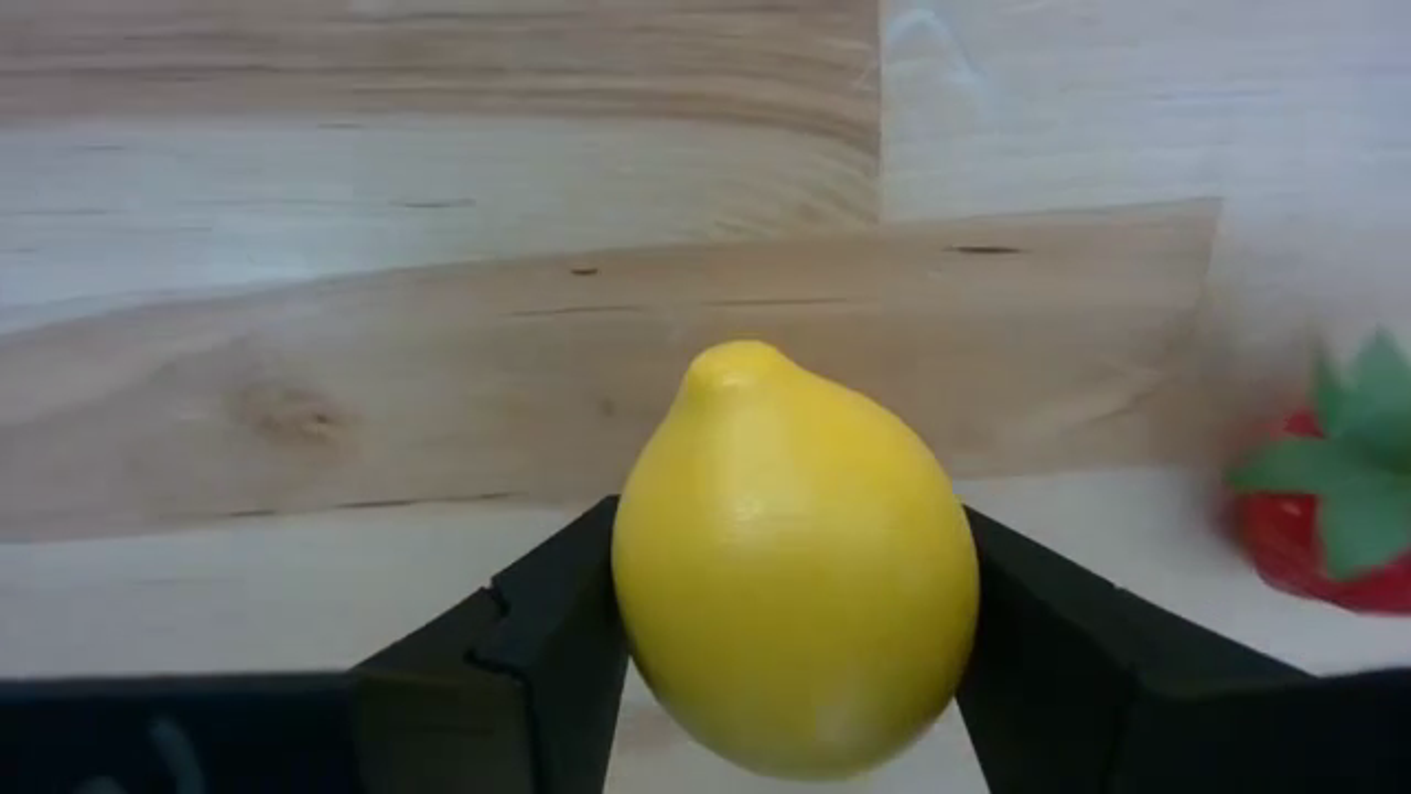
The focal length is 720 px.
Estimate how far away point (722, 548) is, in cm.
7.7
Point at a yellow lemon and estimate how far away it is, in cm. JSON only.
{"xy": [796, 572], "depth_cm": 7.5}
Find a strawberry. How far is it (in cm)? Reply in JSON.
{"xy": [1319, 486], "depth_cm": 10.5}
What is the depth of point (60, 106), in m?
0.107
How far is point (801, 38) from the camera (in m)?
0.105
